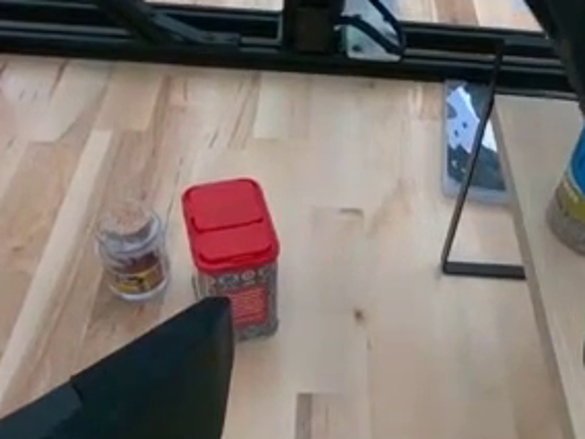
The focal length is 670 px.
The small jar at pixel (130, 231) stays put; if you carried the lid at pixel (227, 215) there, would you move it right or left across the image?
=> Left
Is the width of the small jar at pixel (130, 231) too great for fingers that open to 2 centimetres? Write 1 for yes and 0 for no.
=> 1
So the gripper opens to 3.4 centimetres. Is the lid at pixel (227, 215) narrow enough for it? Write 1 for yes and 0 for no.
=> 0
